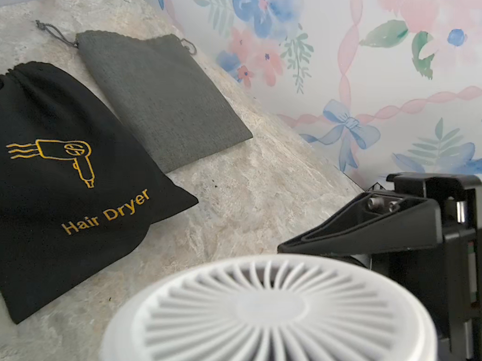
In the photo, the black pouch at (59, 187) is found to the left of the gripper.
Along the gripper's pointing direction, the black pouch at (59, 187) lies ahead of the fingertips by nineteen centimetres.
